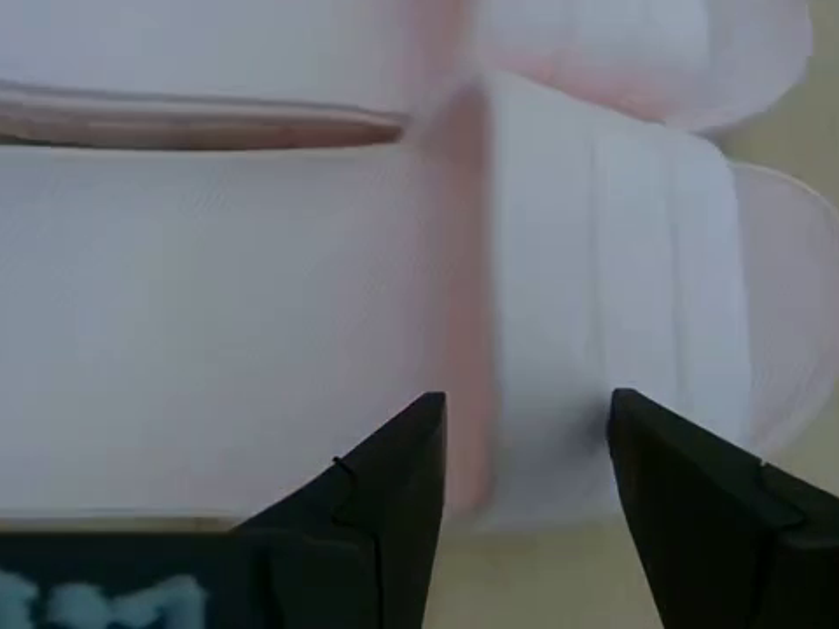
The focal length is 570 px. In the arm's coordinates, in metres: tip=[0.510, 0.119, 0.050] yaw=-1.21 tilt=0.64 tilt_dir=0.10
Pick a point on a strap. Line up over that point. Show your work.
Strap: pixel (612, 299)
Spot straight below the gripper: (526, 413)
Offset right in the image ≈ 0.018 m
Offset up in the image ≈ 0.023 m
Image right, in the arm's axes = (cos(yaw), sin(yaw)) = (cos(-1.21), sin(-1.21)) = (0.353, -0.936)
Image up, in the arm's axes = (-sin(yaw), cos(yaw)) = (0.936, 0.353)
Move = offset right * image right + offset up * image up = 0.018 * (0.353, -0.936) + 0.023 * (0.936, 0.353) = (0.028, -0.009) m
Goal = tip + move = (0.510, 0.119) + (0.028, -0.009) = (0.538, 0.110) m
Distance to move = sqrt(0.028^2 + (-0.009)^2) = 0.029 m
Lined up before the move (within 0.02 m)? 0.029 >= 0.02, so no
